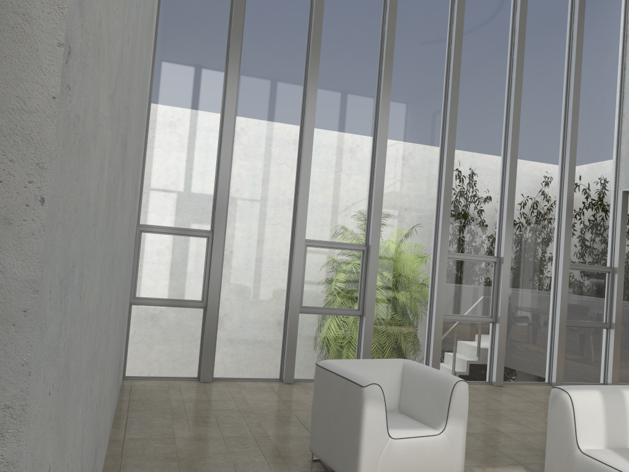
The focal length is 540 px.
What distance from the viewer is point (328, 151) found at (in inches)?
252

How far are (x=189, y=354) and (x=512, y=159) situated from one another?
4634mm

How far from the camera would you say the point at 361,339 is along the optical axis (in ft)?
21.0

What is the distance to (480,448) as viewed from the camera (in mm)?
4377

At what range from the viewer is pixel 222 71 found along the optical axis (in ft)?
19.9

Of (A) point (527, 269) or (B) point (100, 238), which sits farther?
(A) point (527, 269)

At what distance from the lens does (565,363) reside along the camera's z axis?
7.30m

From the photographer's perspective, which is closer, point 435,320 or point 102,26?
point 102,26

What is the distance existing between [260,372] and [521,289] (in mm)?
3561

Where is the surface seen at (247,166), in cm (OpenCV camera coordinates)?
(-75, -78, 611)

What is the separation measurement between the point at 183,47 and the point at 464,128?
3.53 meters

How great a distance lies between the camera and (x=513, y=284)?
7092 millimetres

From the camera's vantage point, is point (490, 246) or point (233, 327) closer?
point (233, 327)

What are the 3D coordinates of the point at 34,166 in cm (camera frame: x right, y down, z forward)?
(-45, -11, 87)

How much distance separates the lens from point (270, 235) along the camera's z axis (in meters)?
6.17

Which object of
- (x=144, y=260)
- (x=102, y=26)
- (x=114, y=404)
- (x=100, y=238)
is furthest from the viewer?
(x=144, y=260)

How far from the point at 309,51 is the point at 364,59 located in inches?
27.7

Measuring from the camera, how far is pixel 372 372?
12.6 ft

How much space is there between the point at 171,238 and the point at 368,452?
11.4 ft

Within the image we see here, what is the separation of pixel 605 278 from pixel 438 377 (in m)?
5.03

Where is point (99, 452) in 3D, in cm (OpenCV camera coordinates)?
(-115, 116, 292)

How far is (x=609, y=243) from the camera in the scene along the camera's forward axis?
755 centimetres

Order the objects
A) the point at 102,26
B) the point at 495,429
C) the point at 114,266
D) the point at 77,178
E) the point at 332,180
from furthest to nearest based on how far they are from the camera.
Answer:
the point at 332,180
the point at 495,429
the point at 114,266
the point at 102,26
the point at 77,178
